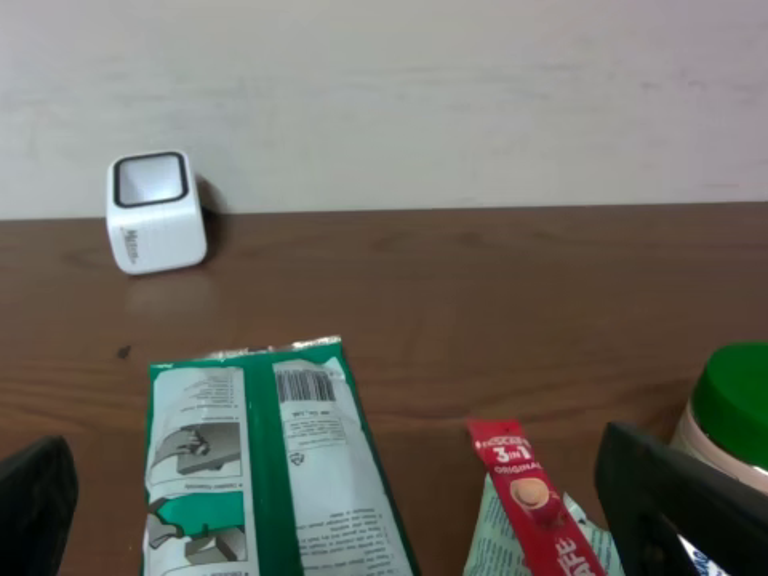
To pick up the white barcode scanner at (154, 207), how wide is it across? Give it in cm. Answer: ~8.5 cm.
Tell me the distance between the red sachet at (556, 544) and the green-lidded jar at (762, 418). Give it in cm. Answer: ~9.8 cm.
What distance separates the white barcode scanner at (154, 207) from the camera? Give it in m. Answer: ~0.491 m.
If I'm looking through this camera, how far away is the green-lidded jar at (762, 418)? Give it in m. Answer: ~0.209 m.
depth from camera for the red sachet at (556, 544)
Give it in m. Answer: ~0.219 m.
